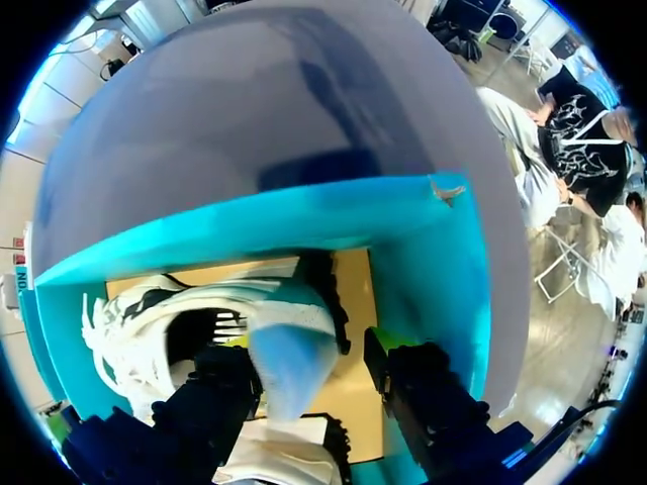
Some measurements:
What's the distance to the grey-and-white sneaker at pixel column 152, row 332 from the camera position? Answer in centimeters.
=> 8.5
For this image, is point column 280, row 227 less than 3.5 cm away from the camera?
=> No
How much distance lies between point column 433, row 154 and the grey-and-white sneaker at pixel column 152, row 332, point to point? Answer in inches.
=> 11.3
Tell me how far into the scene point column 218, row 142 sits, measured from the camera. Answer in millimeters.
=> 199
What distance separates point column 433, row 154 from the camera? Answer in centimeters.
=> 19.4
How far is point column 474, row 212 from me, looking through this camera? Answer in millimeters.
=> 49
